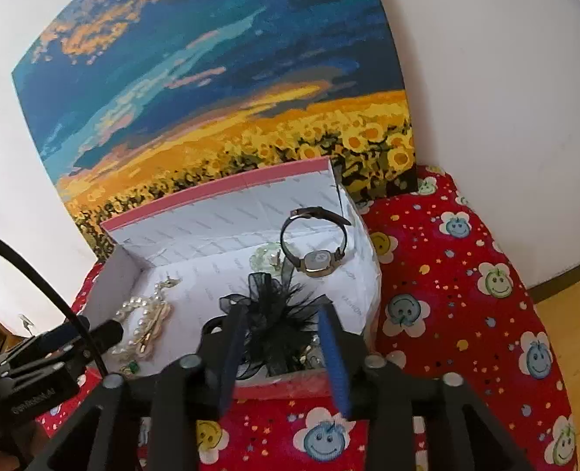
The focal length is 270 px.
Question: From the camera's point of view, which is nearer: the spot at (475,136) or the spot at (420,341)?
Answer: The spot at (420,341)

Question: From the camera's point of view, which is nearer: the spot at (84,228) or the spot at (217,258)?
Answer: The spot at (217,258)

Question: From the camera's point of view, which is nearer: the spot at (461,191) or the spot at (208,152)?
Answer: The spot at (208,152)

Question: what is distance of the spot at (323,394) to the camera
Answer: 15.0 centimetres

Question: Estimate the distance that separates the spot at (84,228) and the spot at (217,258).
Answer: 25.5 centimetres

Question: Checking: how far is the spot at (475,136) from the spot at (208,152)?
Answer: 34.5 centimetres

